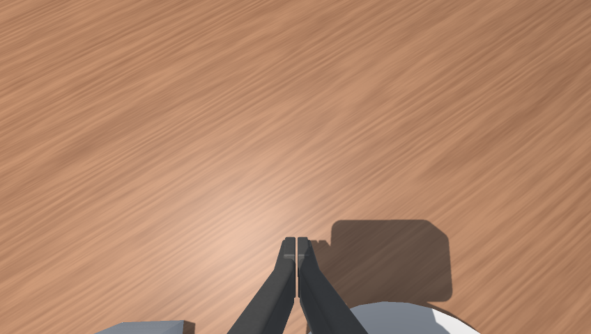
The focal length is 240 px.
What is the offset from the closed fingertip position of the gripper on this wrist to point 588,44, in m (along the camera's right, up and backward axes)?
(0.242, 0.143, -0.085)

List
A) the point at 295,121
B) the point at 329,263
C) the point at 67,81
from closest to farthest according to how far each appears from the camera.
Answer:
1. the point at 329,263
2. the point at 295,121
3. the point at 67,81

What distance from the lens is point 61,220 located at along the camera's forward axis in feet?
0.55

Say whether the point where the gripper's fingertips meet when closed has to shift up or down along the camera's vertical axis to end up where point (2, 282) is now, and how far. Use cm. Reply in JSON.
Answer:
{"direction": "down", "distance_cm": 3.3}

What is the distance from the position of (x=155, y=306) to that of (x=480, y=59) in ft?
0.98

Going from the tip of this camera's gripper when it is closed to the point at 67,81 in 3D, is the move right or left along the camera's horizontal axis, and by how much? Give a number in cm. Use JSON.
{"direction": "left", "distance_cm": 19.6}

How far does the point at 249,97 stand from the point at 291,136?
0.05 m

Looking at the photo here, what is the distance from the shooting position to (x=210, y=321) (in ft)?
0.47

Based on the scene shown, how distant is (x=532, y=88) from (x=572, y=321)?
0.16 m

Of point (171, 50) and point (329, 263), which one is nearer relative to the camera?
point (329, 263)

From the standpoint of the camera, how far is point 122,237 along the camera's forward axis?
161mm

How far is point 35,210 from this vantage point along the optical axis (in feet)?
0.56

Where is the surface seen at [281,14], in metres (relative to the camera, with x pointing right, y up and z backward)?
(-0.013, 0.140, -0.221)

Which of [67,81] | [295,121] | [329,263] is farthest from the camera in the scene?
[67,81]

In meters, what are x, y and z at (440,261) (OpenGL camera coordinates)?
(0.090, -0.059, -0.149)

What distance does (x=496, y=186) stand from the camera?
0.535ft

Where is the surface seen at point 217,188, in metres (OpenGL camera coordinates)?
(-0.055, -0.016, -0.170)

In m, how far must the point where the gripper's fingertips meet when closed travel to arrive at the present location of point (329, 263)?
0.05

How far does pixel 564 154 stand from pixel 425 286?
0.14 meters

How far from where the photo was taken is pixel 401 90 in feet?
0.62

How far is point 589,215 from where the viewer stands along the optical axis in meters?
0.15

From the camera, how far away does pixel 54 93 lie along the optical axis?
202 millimetres

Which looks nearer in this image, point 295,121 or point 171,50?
point 295,121

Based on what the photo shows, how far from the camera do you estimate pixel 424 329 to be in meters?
0.13

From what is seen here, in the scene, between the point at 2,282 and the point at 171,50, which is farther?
the point at 171,50

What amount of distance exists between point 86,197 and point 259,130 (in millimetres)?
133

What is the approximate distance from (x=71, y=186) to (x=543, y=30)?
15.67 inches
